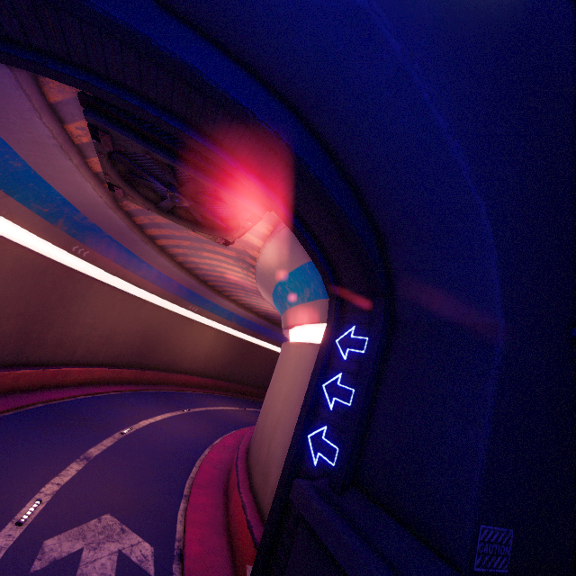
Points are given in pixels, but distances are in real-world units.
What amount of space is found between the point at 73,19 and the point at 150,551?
45.0 ft

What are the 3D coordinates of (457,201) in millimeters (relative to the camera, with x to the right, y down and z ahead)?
(3171, -1623, 5383)

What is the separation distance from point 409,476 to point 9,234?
18.8m

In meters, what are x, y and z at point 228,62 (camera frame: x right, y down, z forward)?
(-1.24, -4.67, 5.97)

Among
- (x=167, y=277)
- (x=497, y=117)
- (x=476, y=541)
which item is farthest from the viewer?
(x=167, y=277)

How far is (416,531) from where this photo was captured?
4926 millimetres

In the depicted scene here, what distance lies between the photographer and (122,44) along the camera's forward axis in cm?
587

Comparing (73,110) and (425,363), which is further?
(73,110)

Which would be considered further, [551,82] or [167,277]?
[167,277]

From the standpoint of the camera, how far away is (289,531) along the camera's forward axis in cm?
742

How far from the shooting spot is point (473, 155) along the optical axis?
5055mm

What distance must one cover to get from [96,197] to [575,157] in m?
17.4

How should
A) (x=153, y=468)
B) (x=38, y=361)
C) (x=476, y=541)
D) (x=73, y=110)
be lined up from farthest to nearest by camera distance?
(x=38, y=361) > (x=153, y=468) > (x=73, y=110) > (x=476, y=541)

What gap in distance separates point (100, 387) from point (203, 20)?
2529 cm

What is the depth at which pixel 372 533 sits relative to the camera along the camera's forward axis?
5.24 meters

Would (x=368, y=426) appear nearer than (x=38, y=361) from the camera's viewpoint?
Yes

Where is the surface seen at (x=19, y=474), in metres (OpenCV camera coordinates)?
(-9.50, 6.61, 10.19)

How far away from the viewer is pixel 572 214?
6508mm

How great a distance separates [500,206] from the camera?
529 cm

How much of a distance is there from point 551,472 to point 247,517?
29.1 ft

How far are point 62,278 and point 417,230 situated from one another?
20396mm

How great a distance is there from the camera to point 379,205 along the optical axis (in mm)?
6812

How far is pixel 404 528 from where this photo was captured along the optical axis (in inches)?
200
